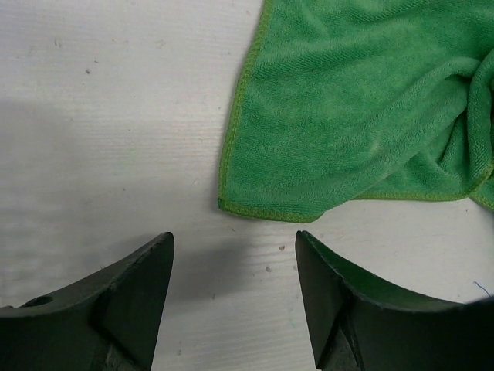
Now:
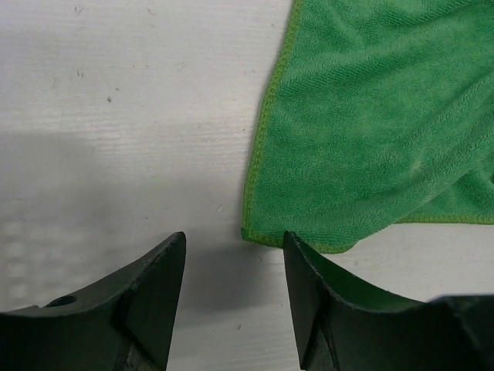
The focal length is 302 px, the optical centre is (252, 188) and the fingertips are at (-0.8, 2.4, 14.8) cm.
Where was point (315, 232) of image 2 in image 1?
[287, 202]
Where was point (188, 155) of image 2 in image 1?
[166, 130]
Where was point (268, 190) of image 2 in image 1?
[242, 165]
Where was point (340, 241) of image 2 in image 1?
[310, 211]
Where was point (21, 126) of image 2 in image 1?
out of view
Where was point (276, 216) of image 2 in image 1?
[250, 189]
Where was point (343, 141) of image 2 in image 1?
[311, 122]
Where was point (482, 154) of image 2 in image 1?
[429, 138]
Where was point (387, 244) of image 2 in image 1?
[348, 218]
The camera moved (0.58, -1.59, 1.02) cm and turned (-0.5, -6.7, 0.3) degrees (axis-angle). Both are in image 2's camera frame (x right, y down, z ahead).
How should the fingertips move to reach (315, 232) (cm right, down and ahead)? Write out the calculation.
In image 1: (287, 202)
Lens distortion: small
Corrected for the turn = (287, 202) rotated by (0.5, 6.7, -0.3) degrees = (323, 199)
Disparity in y = 199 - 232 = -33 px
Pixels from centre = 199 - 188 = 11 px
Depth = (focal length · move down - pixels from centre · move ahead) / disparity = (302 · (-1.59) - 11 · 1.02) / (-33) = (-480.18 - 11.22) / (-33) = -491.4 / (-33) = 14.9 cm
Right of the camera = (x - centre x) · depth / focal length = (315 - 252) · 14.9 / 302 = 3.1 cm
Down from the camera = (y - centre y) · depth / focal length = (232 - 188) · 14.9 / 302 = 2.2 cm
From the fingertips = (right, down, depth) - fingertips = (3.1, 2.2, 14.9) - (-0.8, 2.4, 14.8) = (3.9, -0.2, 0.1) cm
Between the fingers? maybe
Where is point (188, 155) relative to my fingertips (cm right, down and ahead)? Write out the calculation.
In image 1: (166, 130)
Lens distortion: small
Corrected for the turn = (166, 130) rotated by (0.5, 6.7, -0.3) degrees = (203, 129)
Disparity in y = 129 - 155 = -26 px
Pixels from centre = 129 - 188 = -59 px
Depth = (focal length · move down - pixels from centre · move ahead) / disparity = (302 · (-1.59) - (-59) · 1.02) / (-26) = (-480.18 - (-60.18)) / (-26) = -420 / (-26) = 16.2 cm
Right of the camera = (x - centre x) · depth / focal length = (188 - 252) · 16.2 / 302 = -3.4 cm
Down from the camera = (y - centre y) · depth / focal length = (155 - 188) · 16.2 / 302 = -1.8 cm
From the fingertips = (right, down, depth) - fingertips = (-3.4, -1.8, 16.2) - (-0.8, 2.4, 14.8) = (-2.6, -4.2, 1.4) cm
Between the fingers? no
